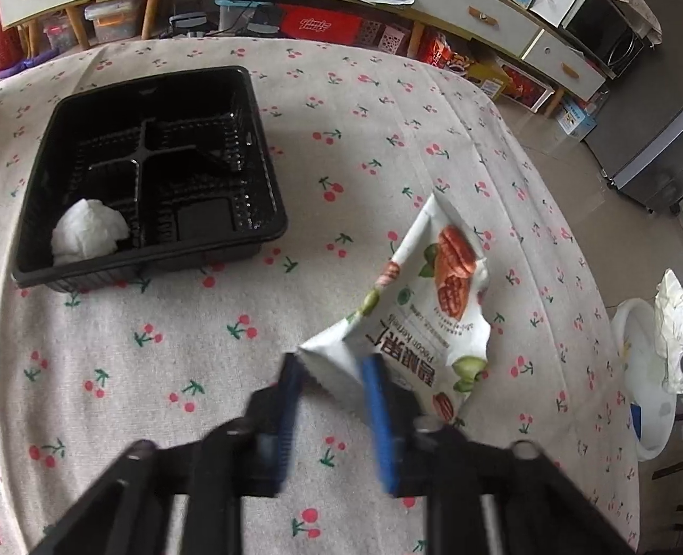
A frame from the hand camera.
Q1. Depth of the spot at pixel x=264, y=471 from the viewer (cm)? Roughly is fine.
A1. 7 centimeters.

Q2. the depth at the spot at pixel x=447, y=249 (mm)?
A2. 131 millimeters.

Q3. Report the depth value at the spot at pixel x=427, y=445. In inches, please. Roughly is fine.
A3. 3 inches.

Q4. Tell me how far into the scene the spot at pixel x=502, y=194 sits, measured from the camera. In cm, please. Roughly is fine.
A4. 21 centimeters.

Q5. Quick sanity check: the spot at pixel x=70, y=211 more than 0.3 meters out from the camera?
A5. No.

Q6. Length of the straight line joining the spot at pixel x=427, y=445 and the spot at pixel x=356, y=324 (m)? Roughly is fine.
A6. 0.05 meters.

